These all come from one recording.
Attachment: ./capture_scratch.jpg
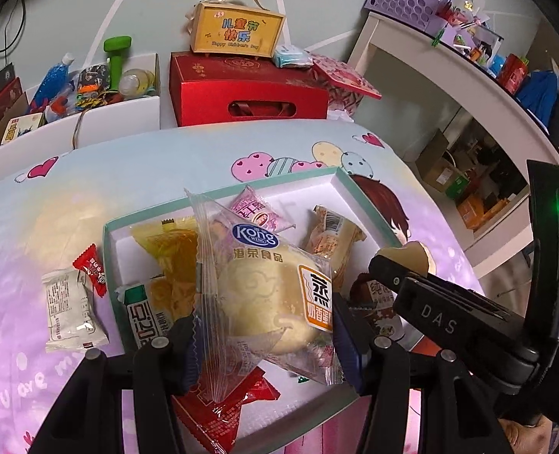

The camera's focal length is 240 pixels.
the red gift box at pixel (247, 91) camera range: 40.0 cm
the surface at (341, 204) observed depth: 31.2 cm
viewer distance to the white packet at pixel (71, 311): 13.3 cm
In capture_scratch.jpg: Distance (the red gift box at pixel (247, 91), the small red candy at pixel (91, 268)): 39.7 cm
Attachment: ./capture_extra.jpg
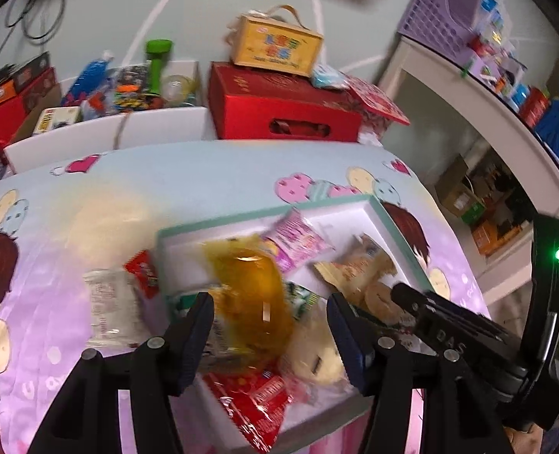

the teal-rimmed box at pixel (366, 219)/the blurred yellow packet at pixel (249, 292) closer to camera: the blurred yellow packet
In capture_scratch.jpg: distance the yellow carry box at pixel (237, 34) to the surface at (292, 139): 33.8 cm
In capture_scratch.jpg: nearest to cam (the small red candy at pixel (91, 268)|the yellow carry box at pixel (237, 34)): the small red candy
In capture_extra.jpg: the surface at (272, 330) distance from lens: 16.3 cm
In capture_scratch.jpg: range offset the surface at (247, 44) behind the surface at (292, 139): 7.7 cm
